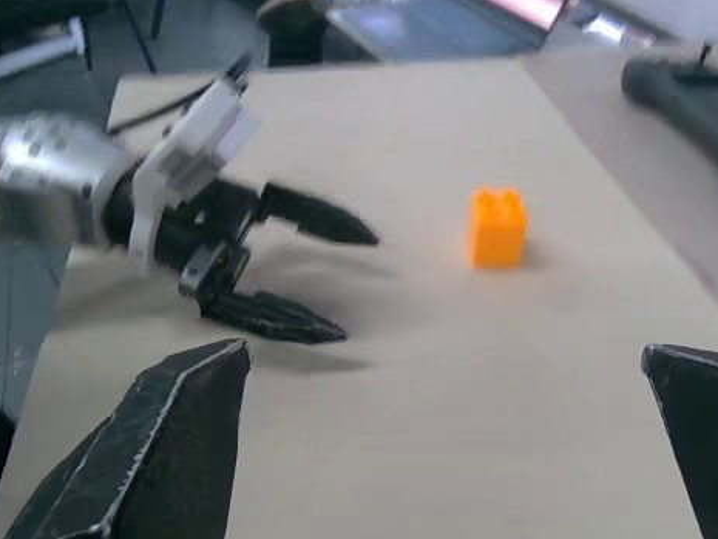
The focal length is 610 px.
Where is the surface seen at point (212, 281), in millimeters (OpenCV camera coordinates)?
(-76, 7, 325)

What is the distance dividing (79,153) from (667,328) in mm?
339

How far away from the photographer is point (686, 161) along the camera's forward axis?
0.477 meters

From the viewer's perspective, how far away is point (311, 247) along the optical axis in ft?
1.309

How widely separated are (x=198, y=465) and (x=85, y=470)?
0.016 meters

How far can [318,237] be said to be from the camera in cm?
37.3

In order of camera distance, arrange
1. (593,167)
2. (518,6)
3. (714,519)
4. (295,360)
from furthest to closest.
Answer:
1. (518,6)
2. (593,167)
3. (295,360)
4. (714,519)

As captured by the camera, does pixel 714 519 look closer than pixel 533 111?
Yes

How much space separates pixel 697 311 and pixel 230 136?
28.3 centimetres

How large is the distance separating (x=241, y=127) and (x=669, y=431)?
261 mm

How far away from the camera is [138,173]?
0.313 meters

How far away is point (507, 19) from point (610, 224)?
0.741 m

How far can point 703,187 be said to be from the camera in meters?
0.449

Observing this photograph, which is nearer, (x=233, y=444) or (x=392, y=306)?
(x=233, y=444)

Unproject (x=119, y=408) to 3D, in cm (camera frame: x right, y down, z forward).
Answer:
(-2.8, 1.6, 7.2)

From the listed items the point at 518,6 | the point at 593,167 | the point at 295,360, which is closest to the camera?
the point at 295,360

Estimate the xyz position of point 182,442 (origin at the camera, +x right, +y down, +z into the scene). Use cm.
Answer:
(-2.1, 2.0, 7.2)

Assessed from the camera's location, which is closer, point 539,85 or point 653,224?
point 653,224

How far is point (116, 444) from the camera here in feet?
0.217

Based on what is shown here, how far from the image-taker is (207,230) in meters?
0.333

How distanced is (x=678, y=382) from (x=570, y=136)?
466mm

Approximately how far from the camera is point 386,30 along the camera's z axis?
3.437ft

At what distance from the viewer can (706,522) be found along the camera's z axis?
0.081m
